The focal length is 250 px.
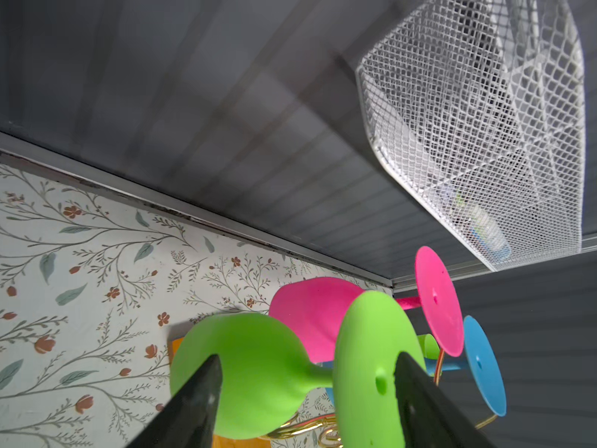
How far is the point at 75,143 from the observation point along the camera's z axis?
0.345 m

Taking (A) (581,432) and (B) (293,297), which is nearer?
(B) (293,297)

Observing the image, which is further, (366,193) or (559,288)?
(559,288)

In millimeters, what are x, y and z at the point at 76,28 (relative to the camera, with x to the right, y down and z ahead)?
(-194, -160, 226)

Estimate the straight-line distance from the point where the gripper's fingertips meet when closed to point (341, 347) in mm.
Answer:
15

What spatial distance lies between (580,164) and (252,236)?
470 mm

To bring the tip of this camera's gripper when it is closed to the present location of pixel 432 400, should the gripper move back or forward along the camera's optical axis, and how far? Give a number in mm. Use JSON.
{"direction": "back", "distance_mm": 26}

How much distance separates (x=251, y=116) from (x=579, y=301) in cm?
85.7

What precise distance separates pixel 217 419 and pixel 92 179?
35.6cm

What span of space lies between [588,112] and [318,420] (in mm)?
465

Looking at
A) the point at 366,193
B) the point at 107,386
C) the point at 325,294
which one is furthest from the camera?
the point at 366,193

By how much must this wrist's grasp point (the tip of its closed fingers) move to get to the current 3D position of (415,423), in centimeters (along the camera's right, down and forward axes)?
(3.4, 0.9, -1.6)

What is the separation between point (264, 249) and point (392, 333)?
41.8 centimetres

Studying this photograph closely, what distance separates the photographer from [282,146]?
13.76 inches

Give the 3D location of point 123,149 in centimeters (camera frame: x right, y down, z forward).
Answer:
(-24.0, -9.6, 35.4)

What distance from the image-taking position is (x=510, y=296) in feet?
2.270

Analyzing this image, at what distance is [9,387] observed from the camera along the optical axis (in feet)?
0.834

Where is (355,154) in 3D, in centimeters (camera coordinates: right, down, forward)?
(8.3, -9.5, 36.3)

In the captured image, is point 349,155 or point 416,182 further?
point 349,155

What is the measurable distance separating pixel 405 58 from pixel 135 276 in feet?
1.317

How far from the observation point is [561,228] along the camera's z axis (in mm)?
264

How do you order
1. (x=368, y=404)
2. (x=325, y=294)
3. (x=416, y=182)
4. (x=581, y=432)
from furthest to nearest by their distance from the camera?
(x=581, y=432) > (x=325, y=294) > (x=416, y=182) > (x=368, y=404)

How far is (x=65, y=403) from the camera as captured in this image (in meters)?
0.276

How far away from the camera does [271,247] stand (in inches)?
22.30

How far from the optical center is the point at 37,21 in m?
0.222

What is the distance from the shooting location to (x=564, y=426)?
553 millimetres

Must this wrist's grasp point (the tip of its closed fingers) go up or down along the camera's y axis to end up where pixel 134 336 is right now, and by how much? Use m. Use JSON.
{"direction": "down", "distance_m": 0.087}
